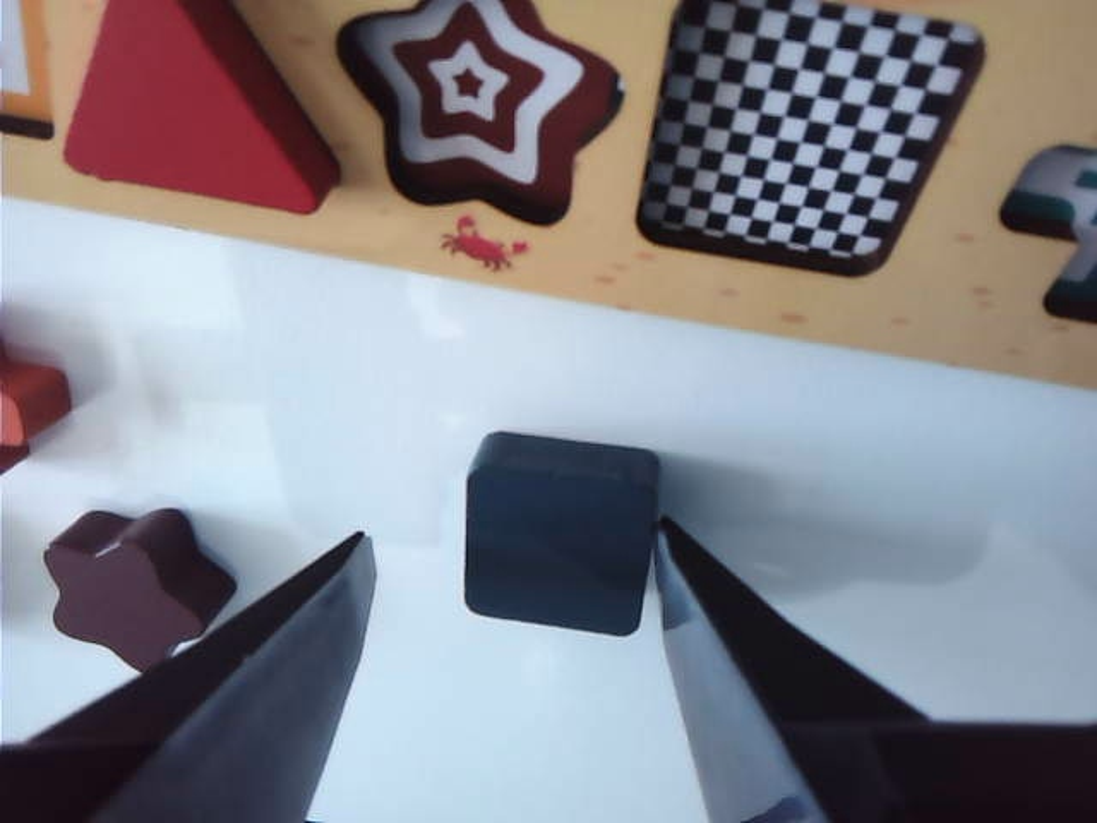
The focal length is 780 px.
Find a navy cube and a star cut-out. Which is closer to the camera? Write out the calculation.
Navy cube: pixel (561, 510), depth ≈ 13.0 cm
Star cut-out: pixel (501, 146), depth ≈ 10.8 cm
Comparison: 10.8 < 13.0
Closer to the camera: star cut-out
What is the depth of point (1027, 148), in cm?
9.2
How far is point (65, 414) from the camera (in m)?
0.149
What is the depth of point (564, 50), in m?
0.097
